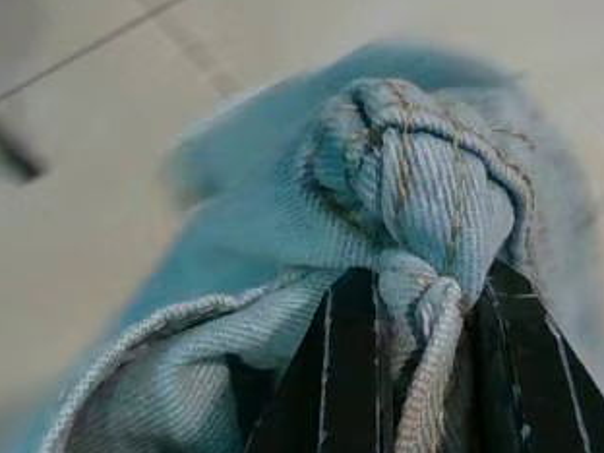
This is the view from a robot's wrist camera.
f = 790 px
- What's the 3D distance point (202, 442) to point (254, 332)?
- 1.5 cm
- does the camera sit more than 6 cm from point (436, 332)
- yep
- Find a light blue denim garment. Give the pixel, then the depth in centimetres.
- (417, 169), 10.0 cm
